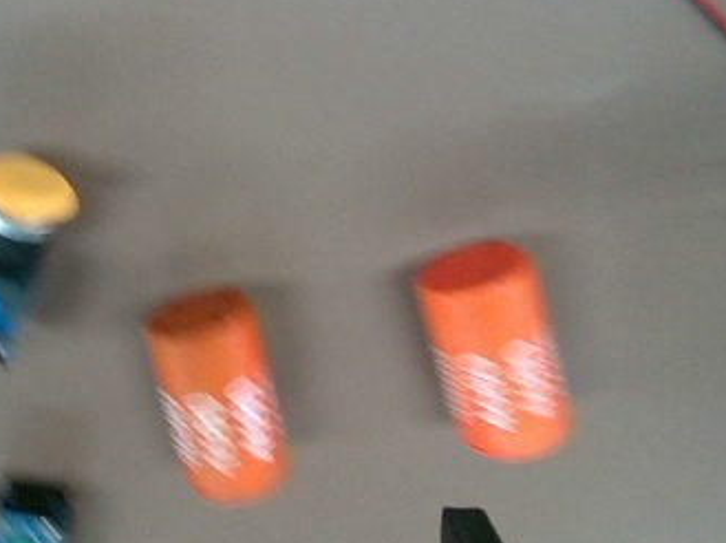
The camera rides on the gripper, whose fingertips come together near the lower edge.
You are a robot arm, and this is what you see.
Operator: distance from fingertips to the buttons seen at (1, 248)? Reply in plain English.
Robot: That's about 7.7 inches.
